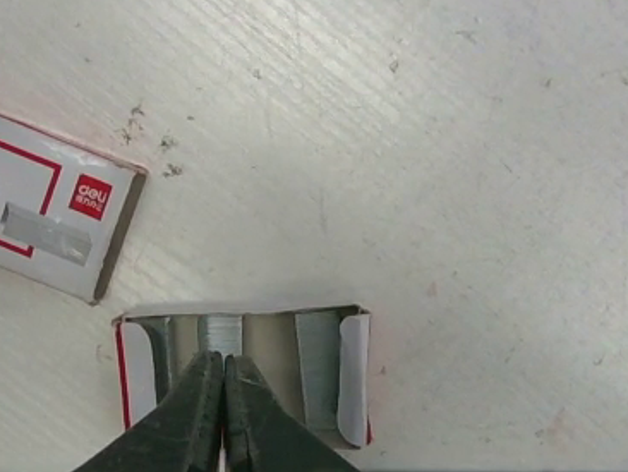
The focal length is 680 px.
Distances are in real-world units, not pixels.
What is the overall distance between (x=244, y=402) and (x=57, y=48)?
122 millimetres

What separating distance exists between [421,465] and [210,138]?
0.112 metres

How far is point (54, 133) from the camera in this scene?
184 millimetres

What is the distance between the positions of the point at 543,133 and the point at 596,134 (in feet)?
0.045

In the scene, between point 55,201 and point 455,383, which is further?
point 455,383

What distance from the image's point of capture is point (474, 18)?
185 millimetres

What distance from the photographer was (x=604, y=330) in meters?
0.195

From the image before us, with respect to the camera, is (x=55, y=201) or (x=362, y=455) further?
(x=362, y=455)

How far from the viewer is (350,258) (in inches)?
7.50

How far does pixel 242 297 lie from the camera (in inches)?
7.51

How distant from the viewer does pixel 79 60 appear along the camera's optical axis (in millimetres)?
182

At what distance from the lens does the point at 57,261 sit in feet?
0.578

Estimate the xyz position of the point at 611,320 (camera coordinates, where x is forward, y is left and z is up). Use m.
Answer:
(0.195, -0.081, -0.023)

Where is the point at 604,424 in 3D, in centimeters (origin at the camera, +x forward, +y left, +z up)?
(19.8, -8.2, -5.4)

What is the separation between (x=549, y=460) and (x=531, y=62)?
0.111m

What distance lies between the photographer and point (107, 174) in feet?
0.573

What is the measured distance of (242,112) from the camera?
0.608 ft

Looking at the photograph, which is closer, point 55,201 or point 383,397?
point 55,201

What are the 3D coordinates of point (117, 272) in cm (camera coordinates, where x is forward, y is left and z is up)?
(18.9, 5.6, -1.0)

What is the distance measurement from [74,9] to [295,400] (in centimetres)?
12.5

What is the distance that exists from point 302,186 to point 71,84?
0.229ft
